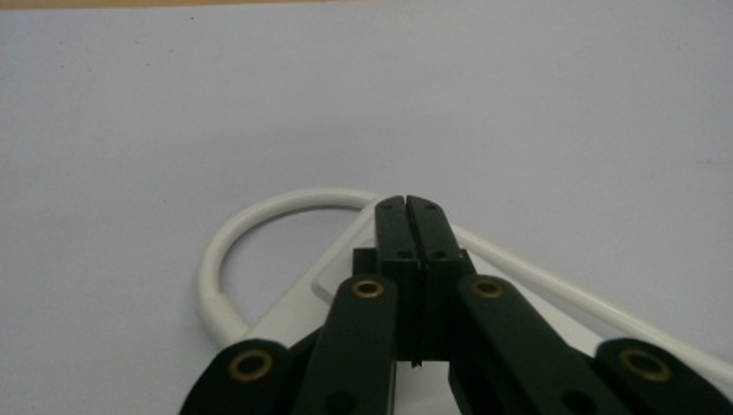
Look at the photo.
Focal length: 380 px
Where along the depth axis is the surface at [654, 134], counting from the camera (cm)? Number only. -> 20.8
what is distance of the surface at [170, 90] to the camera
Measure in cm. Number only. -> 18.4
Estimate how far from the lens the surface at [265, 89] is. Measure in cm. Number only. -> 19.3
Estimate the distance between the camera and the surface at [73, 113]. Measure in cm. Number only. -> 17.0
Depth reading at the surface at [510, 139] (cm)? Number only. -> 19.3
